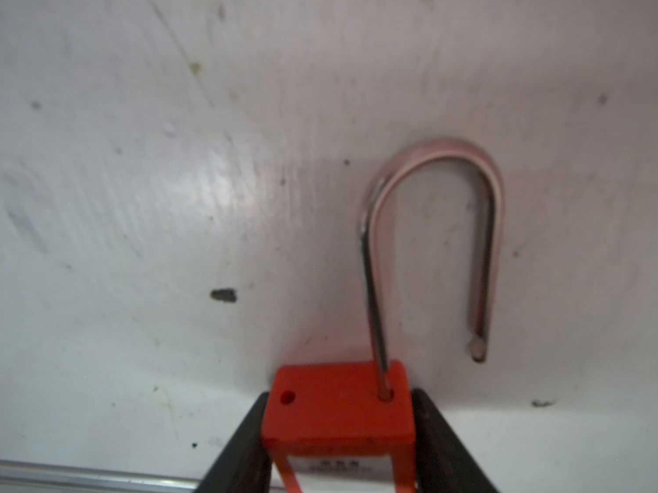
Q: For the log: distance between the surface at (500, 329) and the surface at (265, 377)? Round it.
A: About 7 cm apart.
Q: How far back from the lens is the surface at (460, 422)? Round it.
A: 10 cm.
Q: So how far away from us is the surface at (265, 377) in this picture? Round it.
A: Roughly 10 cm.
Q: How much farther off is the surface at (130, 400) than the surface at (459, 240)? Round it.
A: Looks like 5 cm.
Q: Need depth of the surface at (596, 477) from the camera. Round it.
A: Depth: 11 cm.
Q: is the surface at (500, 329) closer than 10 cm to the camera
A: yes
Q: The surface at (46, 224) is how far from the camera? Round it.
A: Roughly 7 cm.
